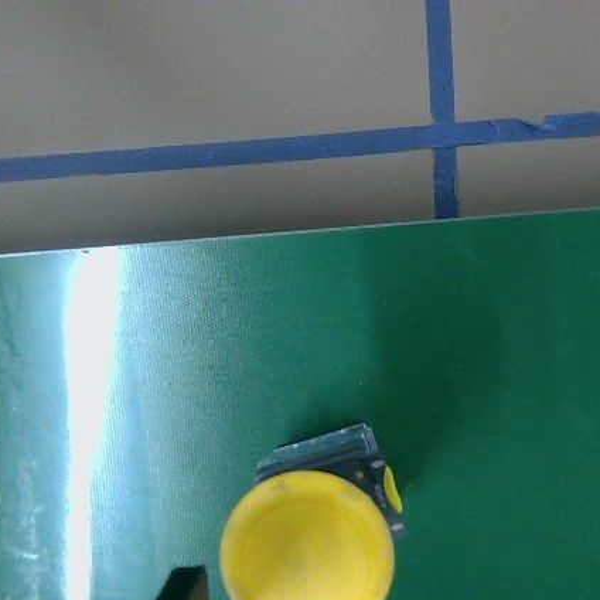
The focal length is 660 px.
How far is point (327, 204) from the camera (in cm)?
27.8
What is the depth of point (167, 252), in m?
0.213
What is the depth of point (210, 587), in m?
0.220
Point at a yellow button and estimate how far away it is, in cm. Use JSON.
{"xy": [306, 545], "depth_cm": 16.2}
